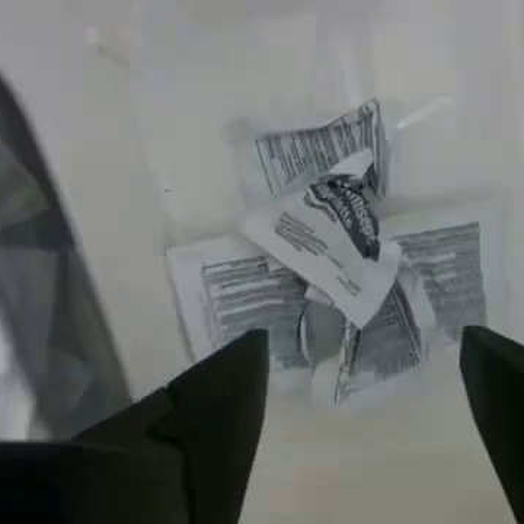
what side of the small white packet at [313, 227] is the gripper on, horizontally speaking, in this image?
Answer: right
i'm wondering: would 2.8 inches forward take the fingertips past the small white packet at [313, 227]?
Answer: Yes.
